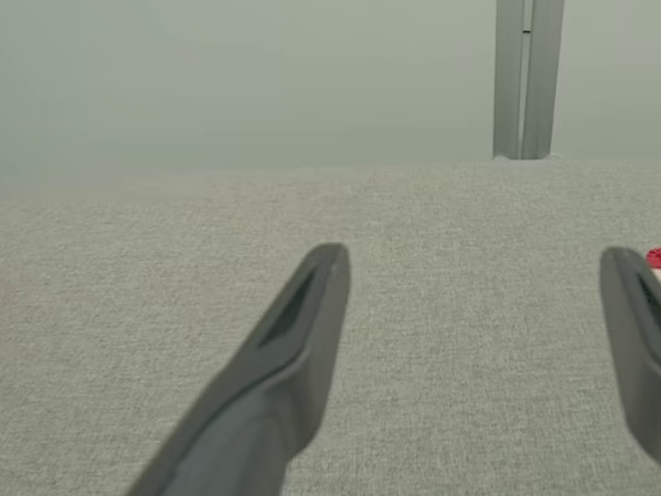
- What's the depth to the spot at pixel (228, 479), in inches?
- 2.8 inches
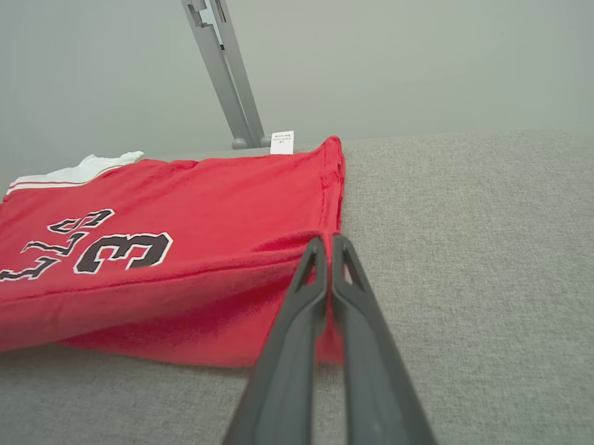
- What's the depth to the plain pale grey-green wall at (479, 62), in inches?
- 20.4 inches
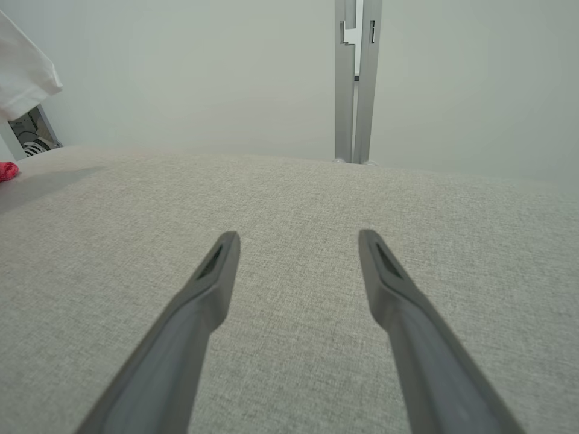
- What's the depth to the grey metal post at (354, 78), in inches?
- 22.9 inches
